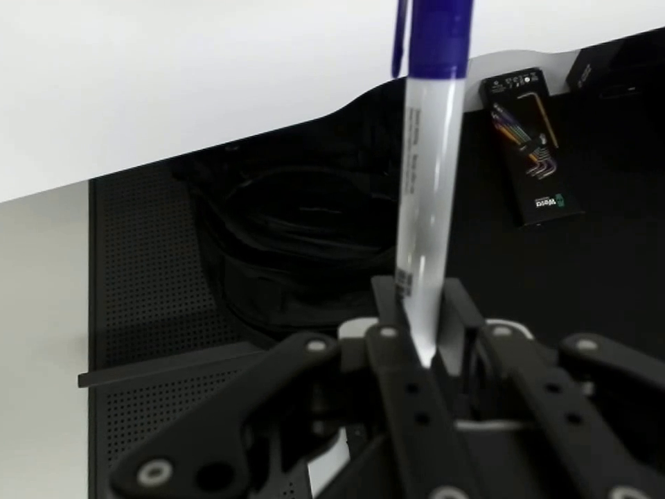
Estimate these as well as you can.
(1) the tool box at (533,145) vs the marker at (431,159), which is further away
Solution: The tool box
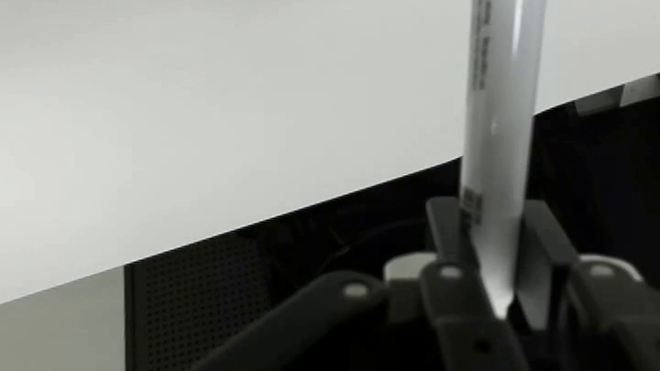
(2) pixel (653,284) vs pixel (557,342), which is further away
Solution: Pixel (653,284)
